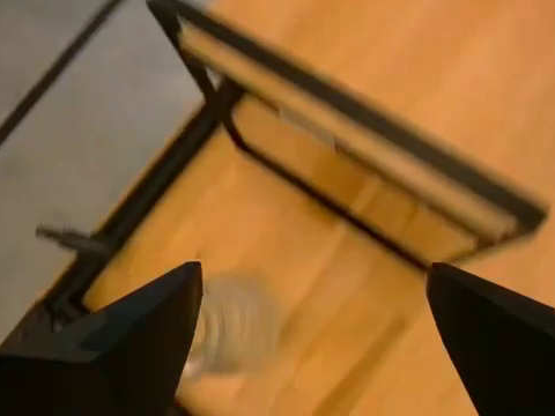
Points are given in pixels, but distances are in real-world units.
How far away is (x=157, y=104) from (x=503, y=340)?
4.798 feet

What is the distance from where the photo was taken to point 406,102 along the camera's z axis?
184 millimetres

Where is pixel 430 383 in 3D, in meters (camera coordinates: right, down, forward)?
(0.116, 0.132, 0.279)

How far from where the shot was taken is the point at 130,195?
34.1 centimetres

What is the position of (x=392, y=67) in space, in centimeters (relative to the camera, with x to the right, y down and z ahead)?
(5.8, -7.1, 18.9)

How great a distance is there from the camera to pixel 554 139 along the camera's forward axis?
0.550ft

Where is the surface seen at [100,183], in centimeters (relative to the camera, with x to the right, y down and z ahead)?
(-64.1, -8.9, 134.9)

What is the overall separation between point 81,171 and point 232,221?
125.0 centimetres

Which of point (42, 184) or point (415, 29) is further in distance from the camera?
point (42, 184)

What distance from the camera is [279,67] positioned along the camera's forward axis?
0.541ft

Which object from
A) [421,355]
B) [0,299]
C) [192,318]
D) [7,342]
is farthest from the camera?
[0,299]

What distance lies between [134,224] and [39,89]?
150.7 centimetres

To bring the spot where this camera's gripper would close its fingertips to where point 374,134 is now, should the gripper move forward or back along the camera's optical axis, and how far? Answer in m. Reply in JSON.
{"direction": "forward", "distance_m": 0.043}

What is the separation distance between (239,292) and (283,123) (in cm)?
16.1

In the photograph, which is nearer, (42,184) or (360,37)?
(360,37)

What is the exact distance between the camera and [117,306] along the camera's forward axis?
7.4 centimetres

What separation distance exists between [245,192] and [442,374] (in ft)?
0.713

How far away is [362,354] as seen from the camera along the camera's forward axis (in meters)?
0.292

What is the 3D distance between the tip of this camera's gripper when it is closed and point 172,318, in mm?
43

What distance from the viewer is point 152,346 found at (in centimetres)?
7.4

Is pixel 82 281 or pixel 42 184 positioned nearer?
pixel 82 281

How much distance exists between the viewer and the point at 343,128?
16.1 centimetres

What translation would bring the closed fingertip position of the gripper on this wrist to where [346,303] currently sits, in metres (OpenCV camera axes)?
(0.046, 0.058, 0.194)

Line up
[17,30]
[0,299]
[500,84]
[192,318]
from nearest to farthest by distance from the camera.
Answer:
[192,318], [500,84], [0,299], [17,30]

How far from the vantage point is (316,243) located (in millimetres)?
320

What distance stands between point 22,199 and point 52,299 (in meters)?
1.310

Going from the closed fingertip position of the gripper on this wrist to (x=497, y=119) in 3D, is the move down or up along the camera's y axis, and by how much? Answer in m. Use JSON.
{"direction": "up", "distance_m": 0.062}
